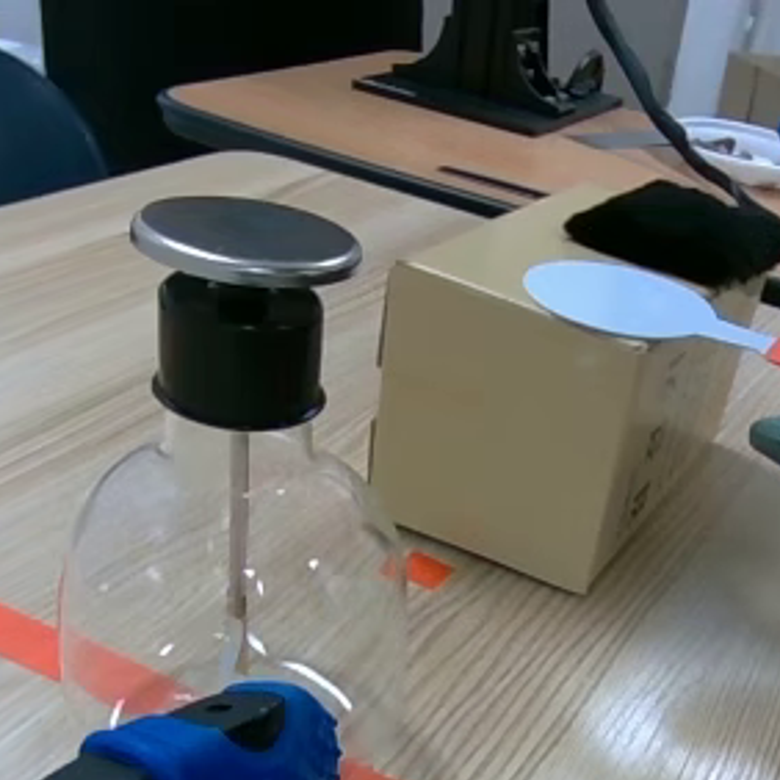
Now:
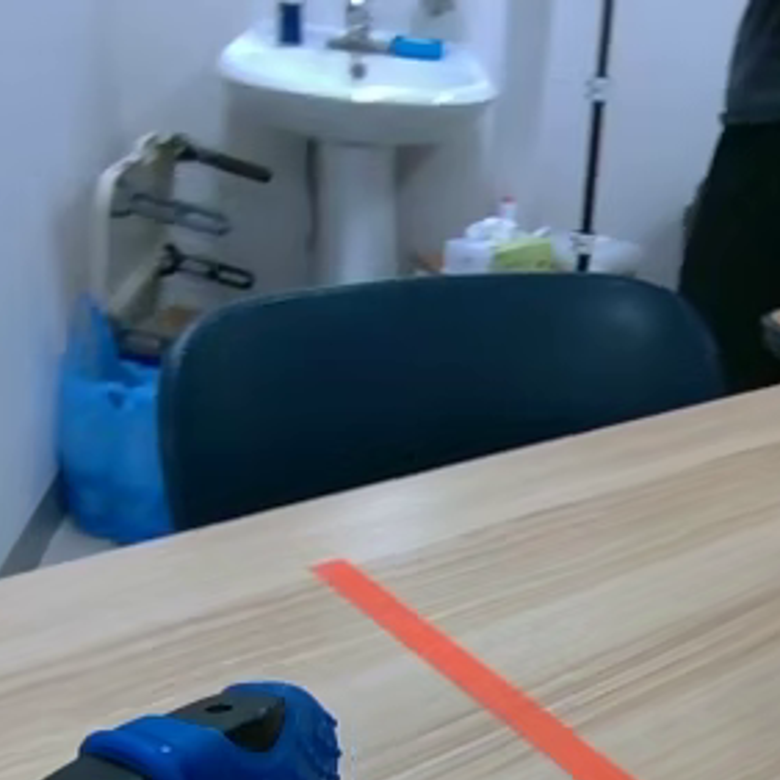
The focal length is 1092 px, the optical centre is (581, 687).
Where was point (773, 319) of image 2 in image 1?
[169, 96]
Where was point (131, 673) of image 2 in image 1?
out of view
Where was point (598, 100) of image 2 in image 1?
out of view
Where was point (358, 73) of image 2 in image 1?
out of view
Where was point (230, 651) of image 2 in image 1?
out of view
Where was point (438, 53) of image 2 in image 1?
out of view
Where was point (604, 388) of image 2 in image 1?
out of view
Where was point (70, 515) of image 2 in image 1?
out of view
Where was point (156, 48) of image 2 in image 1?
out of view
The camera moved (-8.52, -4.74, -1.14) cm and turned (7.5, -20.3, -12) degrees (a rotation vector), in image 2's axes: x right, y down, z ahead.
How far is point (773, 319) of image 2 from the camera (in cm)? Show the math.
In image 1: (169, 96)
Lens distortion: too large to triangulate
Depth by eye: about 97.4 cm
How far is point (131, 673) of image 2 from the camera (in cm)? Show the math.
In image 1: out of view, so can't triangulate
Depth by eye: about 44.8 cm
